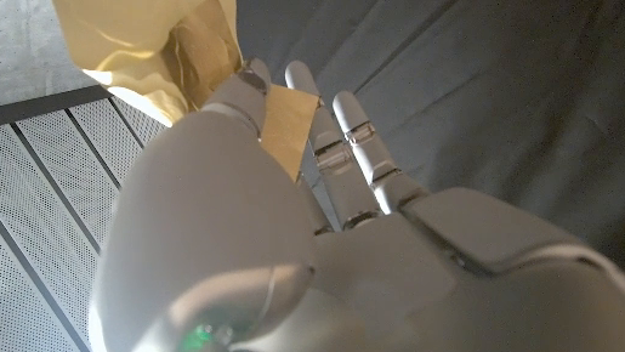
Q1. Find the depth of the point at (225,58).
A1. Roughly 4.0 inches from the viewpoint.

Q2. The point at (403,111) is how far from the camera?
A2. Depth: 21.3 inches.

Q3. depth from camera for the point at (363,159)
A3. Roughly 5.3 inches.

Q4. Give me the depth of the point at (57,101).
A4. It's 42.5 inches away.

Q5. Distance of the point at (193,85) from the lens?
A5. About 3.7 inches from the camera.

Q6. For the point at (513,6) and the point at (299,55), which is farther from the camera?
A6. Probably the point at (299,55).

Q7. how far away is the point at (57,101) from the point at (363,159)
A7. Around 60.4 inches, point to point.

